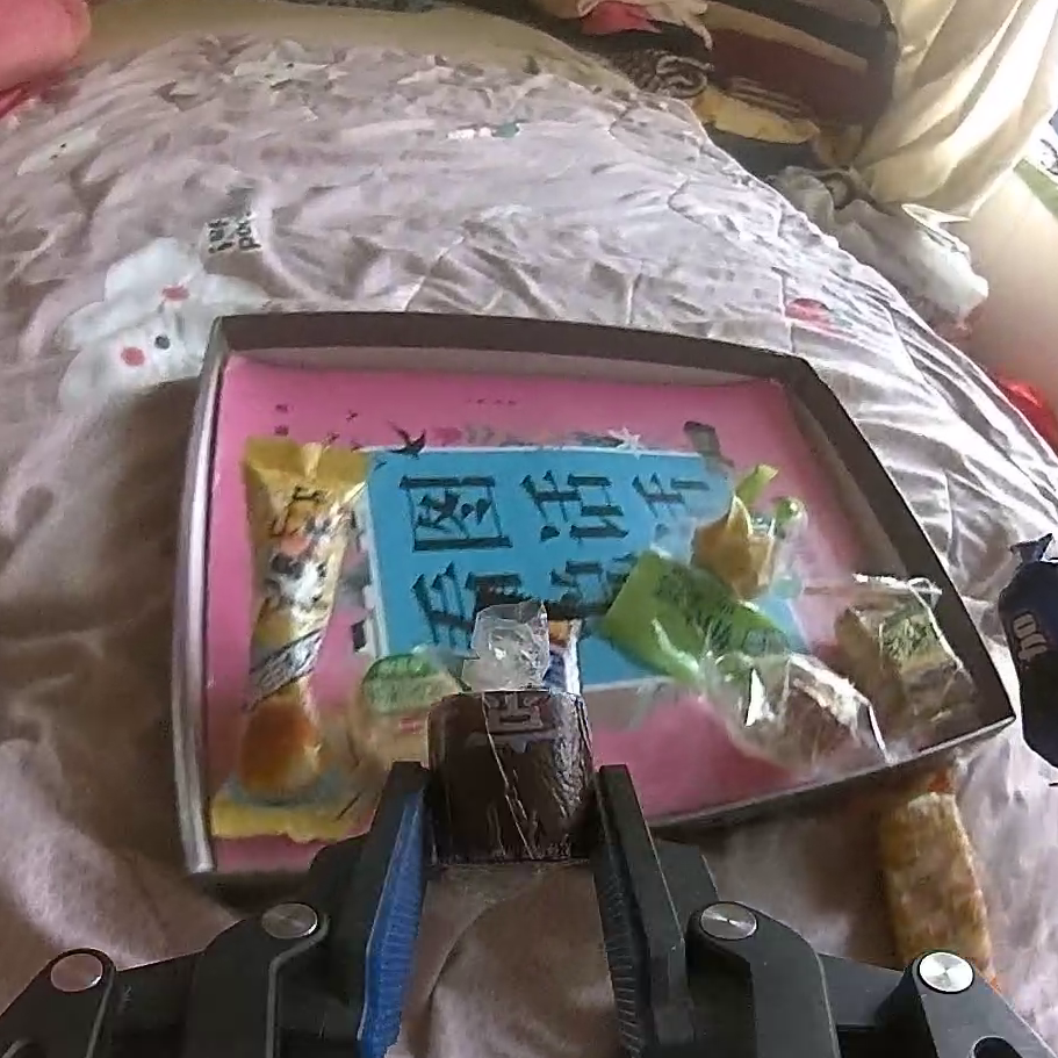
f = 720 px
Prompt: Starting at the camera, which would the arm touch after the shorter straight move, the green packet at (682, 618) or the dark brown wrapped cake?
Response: the dark brown wrapped cake

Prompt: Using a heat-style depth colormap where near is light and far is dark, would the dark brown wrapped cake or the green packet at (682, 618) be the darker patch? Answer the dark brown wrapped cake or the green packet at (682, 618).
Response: the green packet

